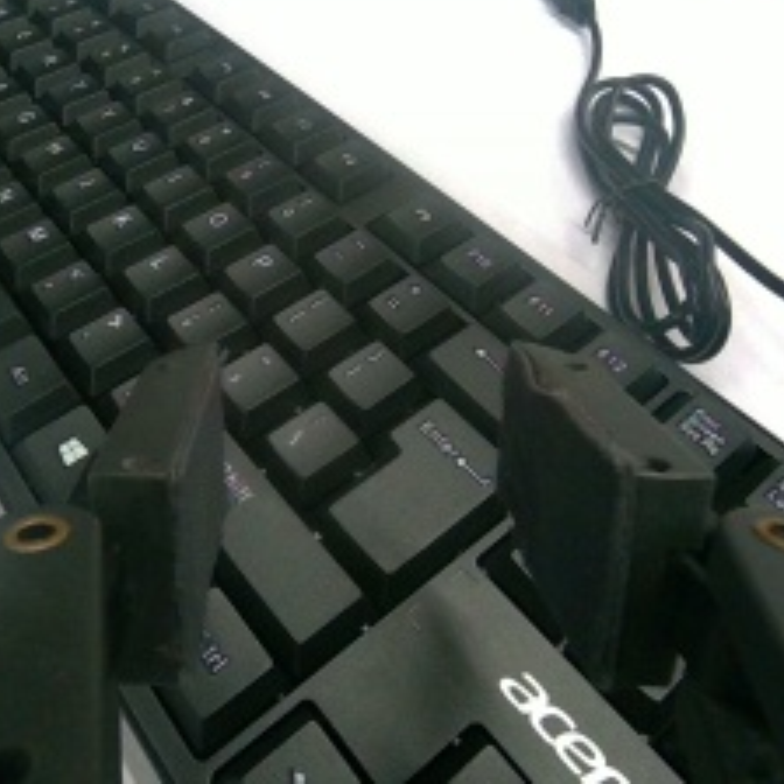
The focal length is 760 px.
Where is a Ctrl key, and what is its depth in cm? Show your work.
Location: (229, 687)
Edge pixels: (165, 705), (255, 638)
Span in pixels = sqrt((255 - 165)**2 + (705 - 638)**2) = 112 px
Real span ~ 1.7 cm
Distance from the camera = focal length * real span / span in pixels = 760 * 1.7 / 112 = 11.5 cm
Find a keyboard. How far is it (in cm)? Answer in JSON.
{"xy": [110, 197], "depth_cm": 19.3}
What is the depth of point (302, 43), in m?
0.278
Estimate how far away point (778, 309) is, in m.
0.197
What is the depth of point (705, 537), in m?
0.072
